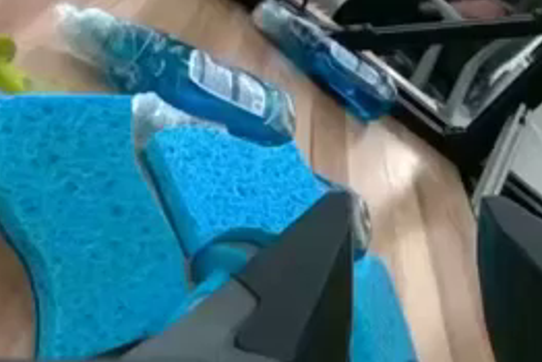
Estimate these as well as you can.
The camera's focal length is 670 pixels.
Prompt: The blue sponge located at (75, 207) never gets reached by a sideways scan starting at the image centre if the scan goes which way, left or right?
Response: right

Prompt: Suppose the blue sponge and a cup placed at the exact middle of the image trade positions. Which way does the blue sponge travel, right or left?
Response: right

